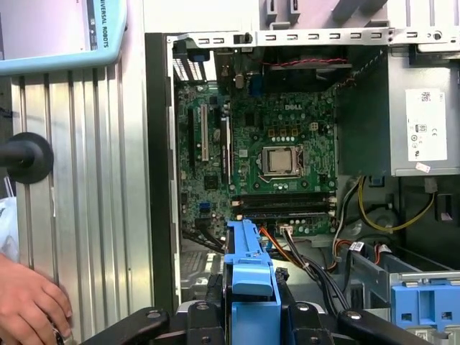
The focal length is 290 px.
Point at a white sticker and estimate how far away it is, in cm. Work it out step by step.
Pixel: (425, 103)
Edge pixels: (425, 89), (427, 160)
Apparent size = sqrt((427 - 425)^2 + (160 - 89)^2) = 71 px
True size: about 7.7 cm
Distance = focal length * true size / apparent size = 290 * 7.7 / 71 = 31.5 cm
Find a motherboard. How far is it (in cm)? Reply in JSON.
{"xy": [257, 154], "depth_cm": 44.3}
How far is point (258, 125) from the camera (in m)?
0.443
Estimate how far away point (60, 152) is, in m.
0.458
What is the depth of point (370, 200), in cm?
45.6
